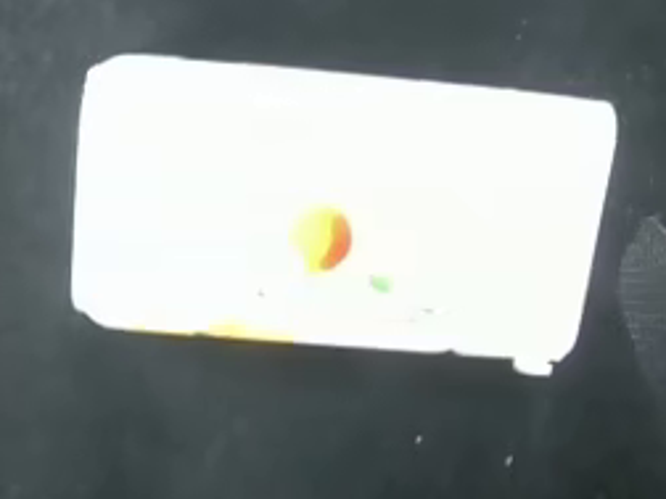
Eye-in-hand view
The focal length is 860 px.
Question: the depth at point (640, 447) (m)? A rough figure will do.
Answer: 0.19 m

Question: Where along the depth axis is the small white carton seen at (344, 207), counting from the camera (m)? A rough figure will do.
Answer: 0.13 m

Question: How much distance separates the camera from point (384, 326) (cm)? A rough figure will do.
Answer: 13 cm

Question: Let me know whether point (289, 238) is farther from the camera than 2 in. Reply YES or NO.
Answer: YES

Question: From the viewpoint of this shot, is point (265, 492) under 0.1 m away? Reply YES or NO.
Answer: NO

